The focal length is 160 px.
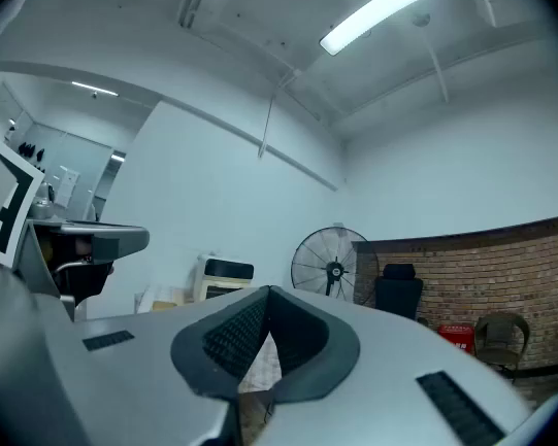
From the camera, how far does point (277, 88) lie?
1.565 metres

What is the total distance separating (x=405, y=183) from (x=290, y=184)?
1.394m

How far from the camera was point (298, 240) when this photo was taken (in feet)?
5.326

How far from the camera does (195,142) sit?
1.055 meters

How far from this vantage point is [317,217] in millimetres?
1839

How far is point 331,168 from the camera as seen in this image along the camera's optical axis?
2068mm

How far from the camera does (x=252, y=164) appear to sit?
1360mm

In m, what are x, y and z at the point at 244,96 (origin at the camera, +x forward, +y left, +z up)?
(1.308, 0.349, 1.329)

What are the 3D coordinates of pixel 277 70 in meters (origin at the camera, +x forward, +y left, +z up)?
(1.514, -0.008, 2.012)

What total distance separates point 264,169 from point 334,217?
3.893ft

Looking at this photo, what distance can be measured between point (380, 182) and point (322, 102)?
4.666 ft

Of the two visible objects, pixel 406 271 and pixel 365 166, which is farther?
pixel 365 166

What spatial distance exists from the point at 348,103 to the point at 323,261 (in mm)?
2211

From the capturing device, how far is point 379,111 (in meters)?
1.678

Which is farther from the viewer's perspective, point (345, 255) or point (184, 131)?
point (345, 255)

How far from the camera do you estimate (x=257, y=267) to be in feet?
4.295

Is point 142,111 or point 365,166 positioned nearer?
point 142,111

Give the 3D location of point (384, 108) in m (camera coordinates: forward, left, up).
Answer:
(1.600, -1.486, 1.554)

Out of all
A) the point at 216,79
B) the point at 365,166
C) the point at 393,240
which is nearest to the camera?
the point at 216,79

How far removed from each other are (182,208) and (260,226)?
2.160 feet

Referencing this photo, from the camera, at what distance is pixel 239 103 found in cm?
126.8

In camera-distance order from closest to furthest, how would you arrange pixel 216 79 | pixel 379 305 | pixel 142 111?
pixel 142 111 < pixel 216 79 < pixel 379 305

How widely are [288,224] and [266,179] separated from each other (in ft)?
1.604
